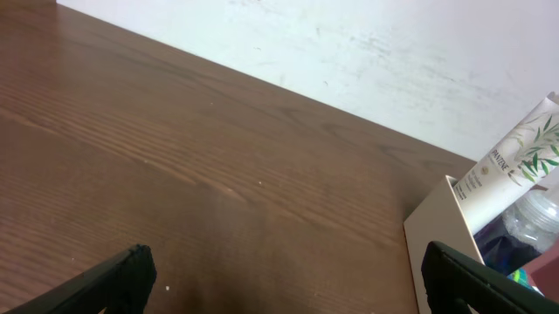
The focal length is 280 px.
The distance from the fingertips to the translucent bottle is 29.3 centimetres.
